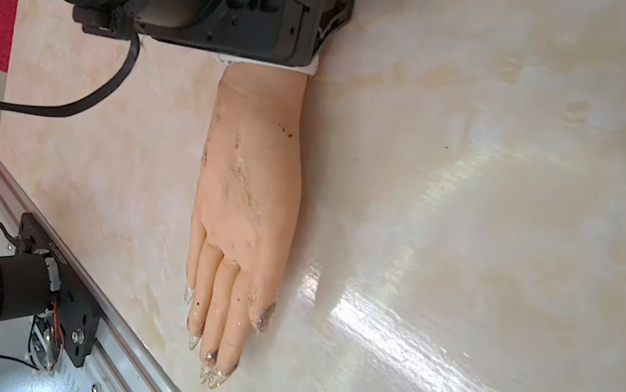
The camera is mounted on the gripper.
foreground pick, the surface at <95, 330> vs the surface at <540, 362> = The surface at <540, 362>
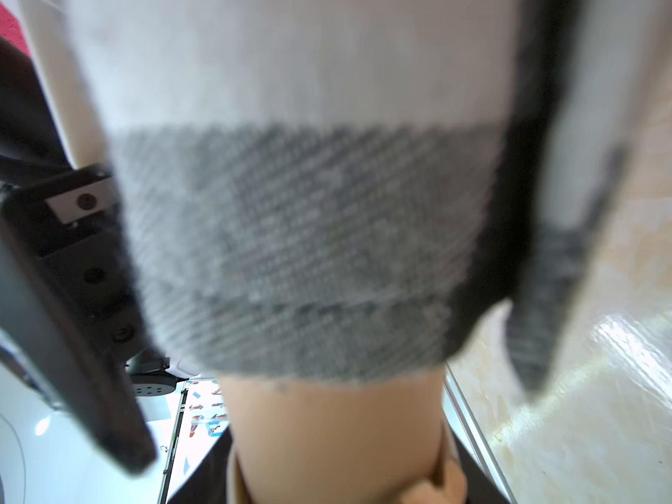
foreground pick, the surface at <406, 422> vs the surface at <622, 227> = The surface at <406, 422>
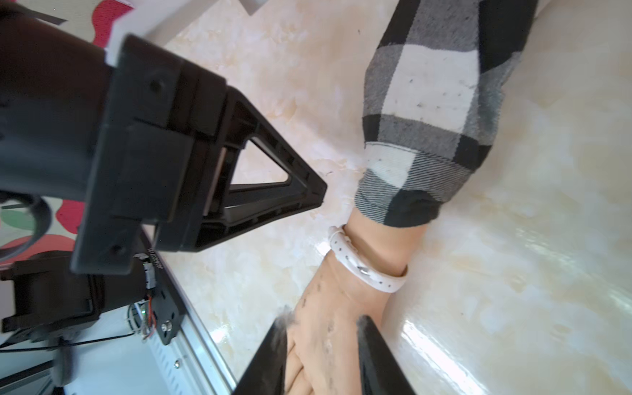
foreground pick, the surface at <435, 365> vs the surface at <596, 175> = The surface at <596, 175>
